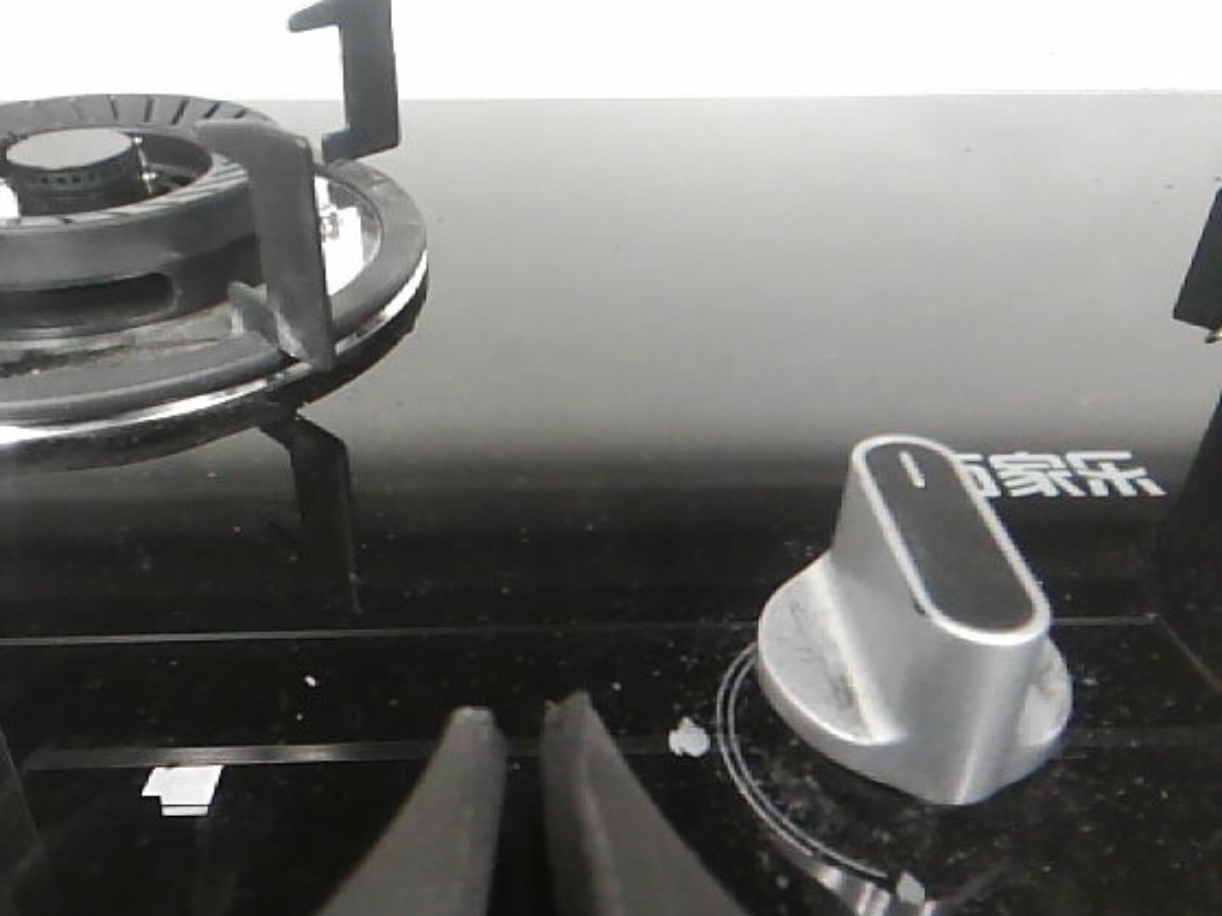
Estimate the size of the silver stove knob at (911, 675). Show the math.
Actual size ≈ 3.8 cm
Endpoints: (857, 772), (999, 520)
Size in the image = √((999 − 857)² + (772 − 520)²) = 289 px
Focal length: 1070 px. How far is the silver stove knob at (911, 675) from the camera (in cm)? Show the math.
Depth = focal length × actual size ÷ size in the image = 1070 × 3.8 ÷ 289 = 14.1 cm
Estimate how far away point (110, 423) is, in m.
0.240
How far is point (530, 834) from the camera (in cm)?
9.5
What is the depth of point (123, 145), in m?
0.298
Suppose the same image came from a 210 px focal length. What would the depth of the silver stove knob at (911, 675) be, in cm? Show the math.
Depth = focal length × actual size ÷ size in the image = 210 × 3.8 ÷ 289 = 2.8 cm
